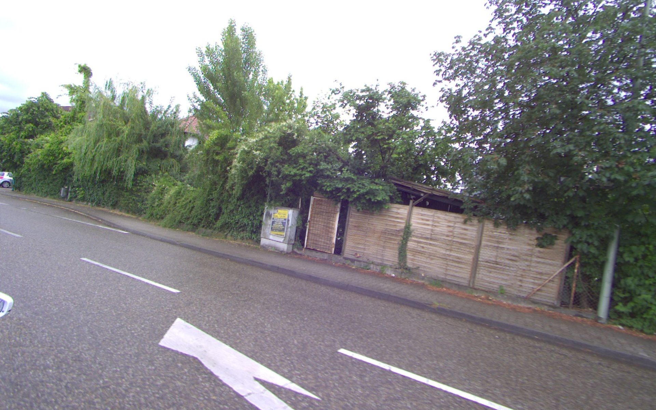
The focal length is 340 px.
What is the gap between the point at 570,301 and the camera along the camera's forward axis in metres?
8.53

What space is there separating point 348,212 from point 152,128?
1140 centimetres

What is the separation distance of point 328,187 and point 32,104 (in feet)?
98.9

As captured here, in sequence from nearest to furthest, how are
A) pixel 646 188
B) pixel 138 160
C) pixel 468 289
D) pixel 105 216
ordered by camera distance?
1. pixel 646 188
2. pixel 468 289
3. pixel 105 216
4. pixel 138 160

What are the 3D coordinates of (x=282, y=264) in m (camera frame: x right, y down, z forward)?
(-1.25, 1.30, 9.04)

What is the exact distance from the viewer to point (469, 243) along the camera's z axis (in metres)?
8.78

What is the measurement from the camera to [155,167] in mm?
17510

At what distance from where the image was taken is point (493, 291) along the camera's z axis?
8376 mm

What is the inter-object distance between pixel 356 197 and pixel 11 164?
30.3 meters

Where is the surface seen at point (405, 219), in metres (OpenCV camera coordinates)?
(2.14, 0.16, 9.55)

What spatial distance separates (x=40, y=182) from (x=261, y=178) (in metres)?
23.2

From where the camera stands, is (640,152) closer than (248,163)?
Yes

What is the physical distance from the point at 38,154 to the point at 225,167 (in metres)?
19.0

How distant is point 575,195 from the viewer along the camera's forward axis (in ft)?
24.0

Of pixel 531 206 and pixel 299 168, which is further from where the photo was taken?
pixel 299 168

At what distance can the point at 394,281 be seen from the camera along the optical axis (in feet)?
28.9

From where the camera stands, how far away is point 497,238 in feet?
27.8

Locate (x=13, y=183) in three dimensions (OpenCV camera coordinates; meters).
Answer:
(-25.47, -2.33, 27.13)

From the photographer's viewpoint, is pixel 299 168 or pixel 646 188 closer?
pixel 646 188

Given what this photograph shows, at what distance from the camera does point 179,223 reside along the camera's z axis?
14.3 meters

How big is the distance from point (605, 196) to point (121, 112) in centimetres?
2112

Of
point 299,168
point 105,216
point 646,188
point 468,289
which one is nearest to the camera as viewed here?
point 646,188

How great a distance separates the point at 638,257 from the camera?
673 cm
